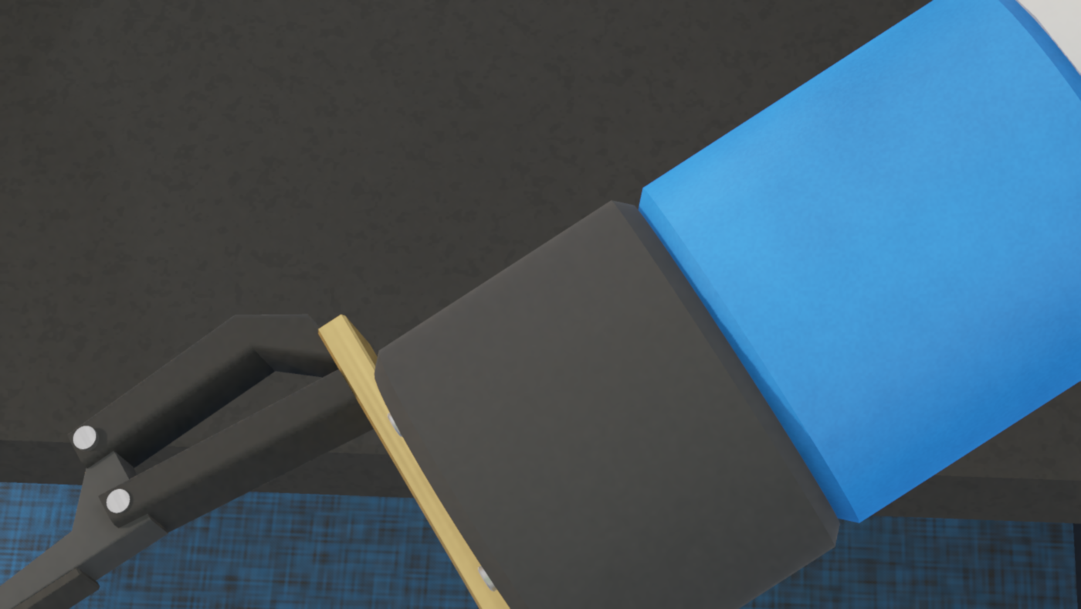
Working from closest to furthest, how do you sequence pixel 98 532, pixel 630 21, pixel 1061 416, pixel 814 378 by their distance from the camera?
pixel 814 378
pixel 98 532
pixel 1061 416
pixel 630 21

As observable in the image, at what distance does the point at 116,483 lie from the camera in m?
0.550

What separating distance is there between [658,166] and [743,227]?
0.447 m

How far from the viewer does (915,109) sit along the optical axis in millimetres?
503

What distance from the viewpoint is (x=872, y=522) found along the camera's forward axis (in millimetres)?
1564

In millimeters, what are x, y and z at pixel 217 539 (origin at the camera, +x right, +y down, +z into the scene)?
(-171, 124, 1563)

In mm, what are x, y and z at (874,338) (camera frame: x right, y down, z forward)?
(56, 6, 497)

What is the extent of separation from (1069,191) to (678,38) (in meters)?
0.488

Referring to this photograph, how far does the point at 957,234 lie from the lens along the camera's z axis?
49.6 cm

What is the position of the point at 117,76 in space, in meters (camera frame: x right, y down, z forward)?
(-0.139, -0.075, 0.971)

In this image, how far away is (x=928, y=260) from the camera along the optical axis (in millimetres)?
496

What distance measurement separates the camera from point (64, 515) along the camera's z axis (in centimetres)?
157.2

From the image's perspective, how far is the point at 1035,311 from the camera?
50.1 centimetres

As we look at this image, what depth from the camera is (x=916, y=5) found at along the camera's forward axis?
983 millimetres

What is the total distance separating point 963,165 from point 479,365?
0.089 meters

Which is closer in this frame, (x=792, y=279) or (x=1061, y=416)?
(x=792, y=279)

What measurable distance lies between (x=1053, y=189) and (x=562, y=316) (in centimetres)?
8.5

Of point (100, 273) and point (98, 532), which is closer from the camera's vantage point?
point (98, 532)

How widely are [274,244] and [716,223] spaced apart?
44.3cm

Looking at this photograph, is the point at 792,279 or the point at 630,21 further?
the point at 630,21

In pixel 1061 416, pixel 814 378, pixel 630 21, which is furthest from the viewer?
pixel 630 21

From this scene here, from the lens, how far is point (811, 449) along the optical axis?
0.502m

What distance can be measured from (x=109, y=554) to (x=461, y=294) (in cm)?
38.1
